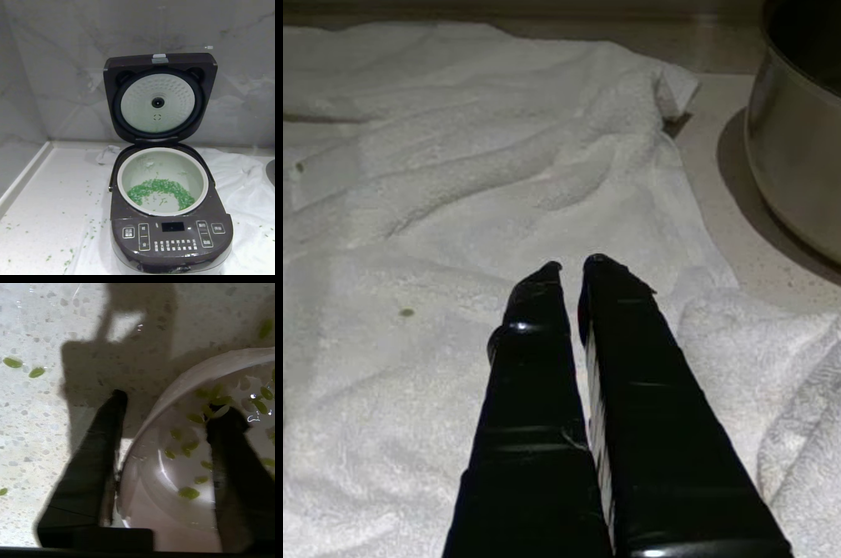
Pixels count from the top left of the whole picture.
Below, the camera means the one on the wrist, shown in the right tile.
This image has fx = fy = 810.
Estimate depth: the surface at (759, 320).
[1] 73.5 centimeters
[2] 36.5 centimeters
2
am i right that the surface at (583, 84) is further from camera than the surface at (831, 279)
[1] Yes
[2] No
1
Find the distance between the surface at (753, 37) and the camera.
[1] 481.6 centimeters
[2] 250.6 centimeters
[3] 130.3 centimeters
[4] 67.8 centimeters
4
What's the distance from my viewpoint to the surface at (377, 540)?
[1] 95.7 centimeters
[2] 32.2 centimeters
[3] 55.5 centimeters
[4] 165.2 centimeters
2
From where the camera stands, is the surface at (568, 186) or the surface at (718, 42) closer?
[1] the surface at (568, 186)
[2] the surface at (718, 42)
1
need distance the surface at (831, 279) to the surface at (718, 42)
[1] 28.0 centimeters
[2] 57.7 centimeters
[3] 13.6 centimeters
1
Work out how far the surface at (583, 84) is from the surface at (568, 186).
[1] 12.1 centimeters
[2] 23.5 centimeters
[3] 45.5 centimeters
1
